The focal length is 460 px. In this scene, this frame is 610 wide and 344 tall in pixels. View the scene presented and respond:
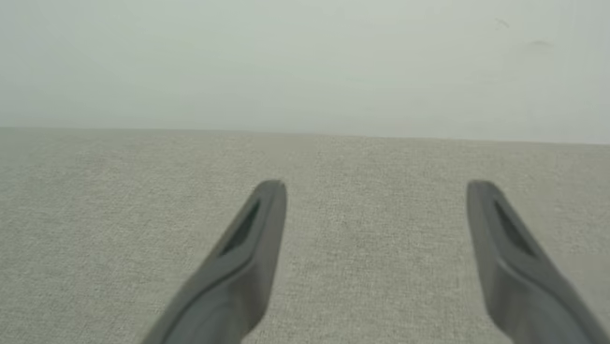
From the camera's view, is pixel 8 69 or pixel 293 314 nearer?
pixel 293 314

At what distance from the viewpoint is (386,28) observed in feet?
2.010

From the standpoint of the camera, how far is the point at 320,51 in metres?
0.650

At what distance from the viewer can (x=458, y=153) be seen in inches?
18.40

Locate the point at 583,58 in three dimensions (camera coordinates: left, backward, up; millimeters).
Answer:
(-371, -564, 153)

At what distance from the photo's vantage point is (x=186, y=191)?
0.437 m

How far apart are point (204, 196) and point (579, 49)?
50.5 cm

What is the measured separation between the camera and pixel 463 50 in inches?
23.64

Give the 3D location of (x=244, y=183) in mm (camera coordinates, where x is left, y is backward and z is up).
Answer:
(55, -440, -10)

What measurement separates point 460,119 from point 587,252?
0.362 m

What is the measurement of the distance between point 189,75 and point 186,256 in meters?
0.424

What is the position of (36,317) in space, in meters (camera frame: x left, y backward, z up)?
(0.174, -0.324, -0.095)

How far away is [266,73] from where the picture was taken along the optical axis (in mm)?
687

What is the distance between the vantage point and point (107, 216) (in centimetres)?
41.4

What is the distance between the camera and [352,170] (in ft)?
1.464

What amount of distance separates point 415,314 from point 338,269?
0.214 ft

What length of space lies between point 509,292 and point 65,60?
82.2cm

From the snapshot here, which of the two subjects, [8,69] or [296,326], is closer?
[296,326]

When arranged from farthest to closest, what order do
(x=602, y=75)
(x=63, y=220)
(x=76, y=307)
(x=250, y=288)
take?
(x=602, y=75) → (x=63, y=220) → (x=76, y=307) → (x=250, y=288)

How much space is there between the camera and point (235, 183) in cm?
44.2

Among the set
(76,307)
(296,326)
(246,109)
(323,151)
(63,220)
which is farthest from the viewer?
(246,109)

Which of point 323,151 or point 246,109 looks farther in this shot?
point 246,109

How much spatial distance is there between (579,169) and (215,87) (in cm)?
51.8
